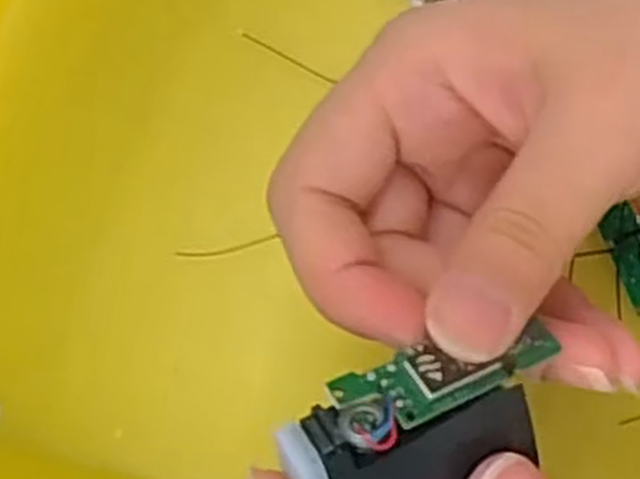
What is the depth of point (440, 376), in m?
0.15
